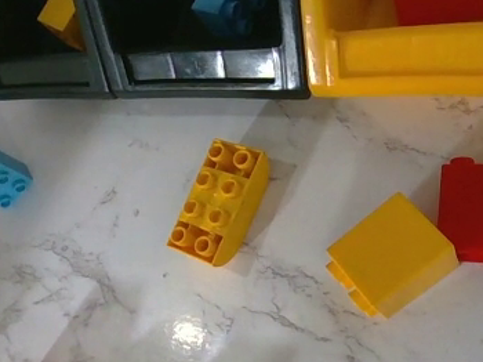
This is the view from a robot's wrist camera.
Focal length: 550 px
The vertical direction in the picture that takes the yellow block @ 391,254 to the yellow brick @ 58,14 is up.
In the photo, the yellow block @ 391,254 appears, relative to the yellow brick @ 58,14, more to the right.
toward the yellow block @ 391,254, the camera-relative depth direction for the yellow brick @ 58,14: closer
